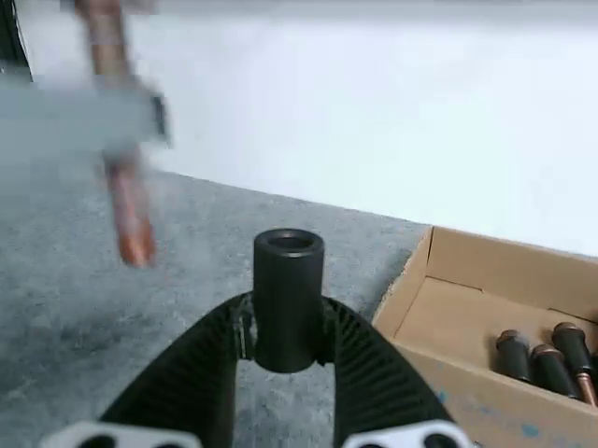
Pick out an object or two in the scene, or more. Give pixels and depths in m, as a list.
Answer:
- sleeve (289, 298): 0.104 m

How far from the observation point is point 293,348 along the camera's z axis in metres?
0.109

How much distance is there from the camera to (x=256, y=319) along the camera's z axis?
0.363ft

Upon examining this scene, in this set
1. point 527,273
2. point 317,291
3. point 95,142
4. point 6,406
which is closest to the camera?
point 95,142

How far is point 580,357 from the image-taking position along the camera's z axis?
0.878 ft

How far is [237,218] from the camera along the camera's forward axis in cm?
47.9

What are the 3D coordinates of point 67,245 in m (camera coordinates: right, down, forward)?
(-0.243, 0.020, 0.425)

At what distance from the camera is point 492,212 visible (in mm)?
436

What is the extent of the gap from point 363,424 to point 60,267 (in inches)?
15.40

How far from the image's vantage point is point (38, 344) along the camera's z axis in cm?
30.0

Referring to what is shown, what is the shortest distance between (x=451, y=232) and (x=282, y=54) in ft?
0.884

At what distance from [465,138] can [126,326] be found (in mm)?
348

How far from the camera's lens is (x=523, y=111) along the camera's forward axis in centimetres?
38.7

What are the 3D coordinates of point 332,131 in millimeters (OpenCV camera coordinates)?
(25, -106, 475)

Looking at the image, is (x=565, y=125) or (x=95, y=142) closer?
(x=95, y=142)

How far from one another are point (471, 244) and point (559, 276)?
6.6cm

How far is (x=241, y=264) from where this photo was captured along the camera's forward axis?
0.394 m

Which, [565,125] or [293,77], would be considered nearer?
[565,125]
